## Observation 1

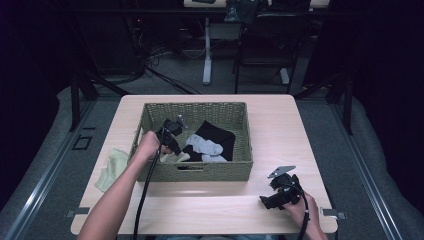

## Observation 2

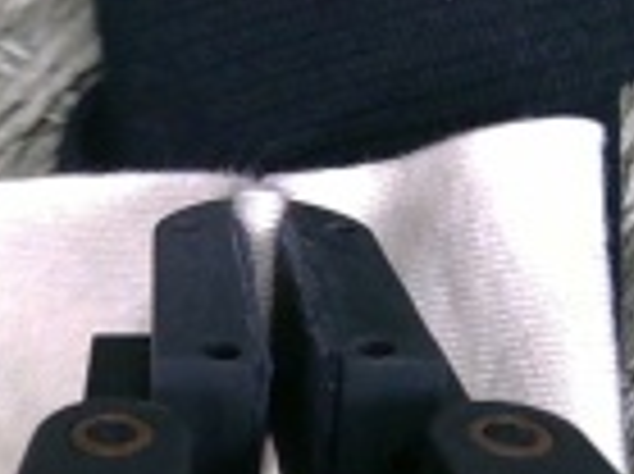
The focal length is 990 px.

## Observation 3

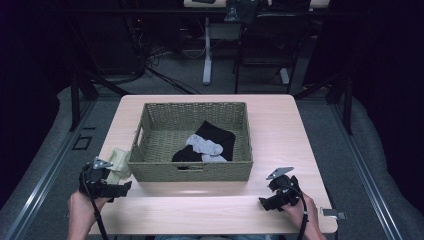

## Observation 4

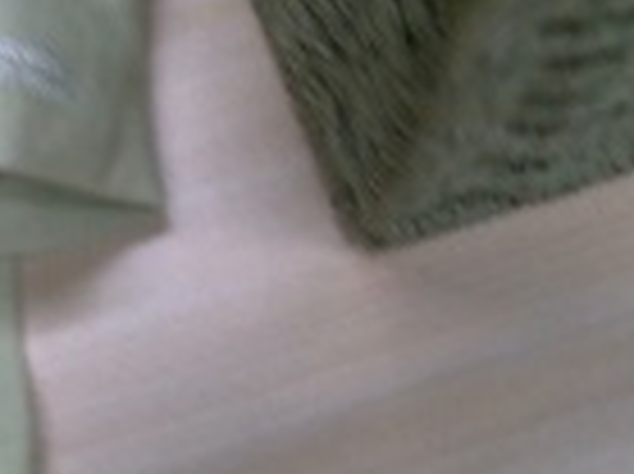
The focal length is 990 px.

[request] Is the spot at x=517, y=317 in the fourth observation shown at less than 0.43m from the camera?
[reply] yes
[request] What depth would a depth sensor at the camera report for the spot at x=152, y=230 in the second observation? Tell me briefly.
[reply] 0.102m or so.
